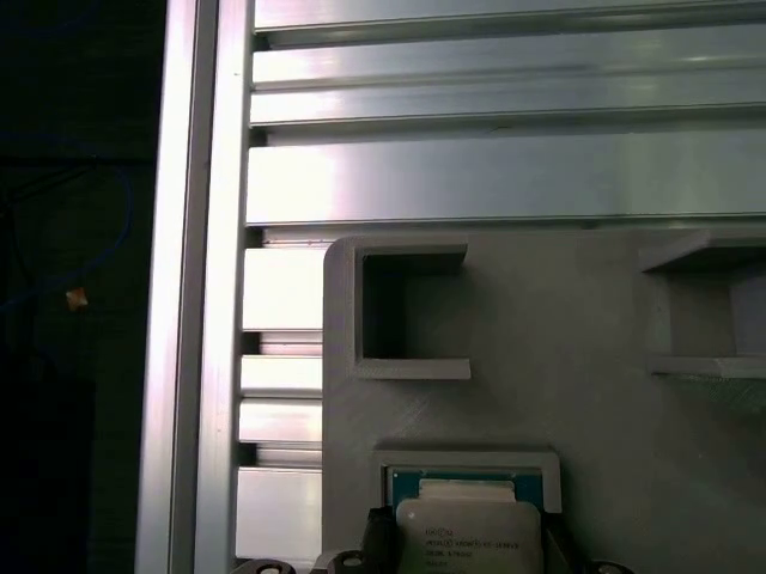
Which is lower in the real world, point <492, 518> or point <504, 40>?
point <504, 40>

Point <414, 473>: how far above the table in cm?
1.8

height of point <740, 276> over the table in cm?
1.6

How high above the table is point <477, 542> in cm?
4.3

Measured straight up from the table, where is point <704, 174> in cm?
0.0

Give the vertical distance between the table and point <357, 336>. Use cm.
4.7

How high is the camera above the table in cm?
17.0

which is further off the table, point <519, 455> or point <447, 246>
point <447, 246>

